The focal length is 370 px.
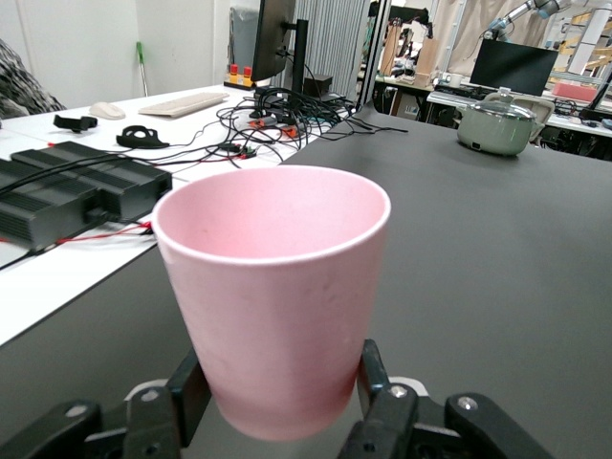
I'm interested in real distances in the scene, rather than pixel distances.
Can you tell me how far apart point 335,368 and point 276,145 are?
3.229 feet

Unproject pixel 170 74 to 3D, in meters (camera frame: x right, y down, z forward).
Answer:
(-0.963, -1.109, 2.559)

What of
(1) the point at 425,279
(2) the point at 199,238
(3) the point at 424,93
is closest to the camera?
(2) the point at 199,238

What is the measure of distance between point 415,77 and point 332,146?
6.826 feet

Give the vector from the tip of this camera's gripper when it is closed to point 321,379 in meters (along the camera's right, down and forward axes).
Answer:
(0.014, -0.018, -0.052)

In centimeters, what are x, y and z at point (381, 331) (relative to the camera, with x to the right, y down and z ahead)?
(8.7, 11.8, 44.7)

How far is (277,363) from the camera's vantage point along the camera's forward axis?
0.337ft

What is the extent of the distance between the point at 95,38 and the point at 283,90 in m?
1.650

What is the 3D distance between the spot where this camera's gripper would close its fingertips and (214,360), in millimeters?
61

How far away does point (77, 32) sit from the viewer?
6.908 feet

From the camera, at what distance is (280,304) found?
0.293ft

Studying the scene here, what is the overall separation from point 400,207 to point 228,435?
0.581 meters

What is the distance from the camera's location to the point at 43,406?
313 millimetres

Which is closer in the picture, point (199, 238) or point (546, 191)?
point (199, 238)

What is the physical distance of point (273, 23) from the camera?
1.102 m

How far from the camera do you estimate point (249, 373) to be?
107 mm

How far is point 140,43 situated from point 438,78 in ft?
7.194

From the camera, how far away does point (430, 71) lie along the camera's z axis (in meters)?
2.763

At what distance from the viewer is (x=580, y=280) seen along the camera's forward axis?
2.033 feet

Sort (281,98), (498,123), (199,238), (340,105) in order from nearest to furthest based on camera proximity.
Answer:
1. (199,238)
2. (498,123)
3. (281,98)
4. (340,105)

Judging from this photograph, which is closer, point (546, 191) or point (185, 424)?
point (185, 424)

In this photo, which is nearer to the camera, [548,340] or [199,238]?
[199,238]

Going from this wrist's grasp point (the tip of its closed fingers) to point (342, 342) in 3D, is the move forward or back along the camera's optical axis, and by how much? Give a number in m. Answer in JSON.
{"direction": "back", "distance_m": 0.056}

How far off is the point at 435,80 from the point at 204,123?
2.286m

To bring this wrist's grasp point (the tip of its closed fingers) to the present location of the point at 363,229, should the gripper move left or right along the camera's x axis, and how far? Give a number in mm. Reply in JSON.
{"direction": "right", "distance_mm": 30}

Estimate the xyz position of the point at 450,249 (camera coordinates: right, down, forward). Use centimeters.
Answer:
(25.1, 2.7, 65.4)

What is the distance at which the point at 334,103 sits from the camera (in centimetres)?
154.7
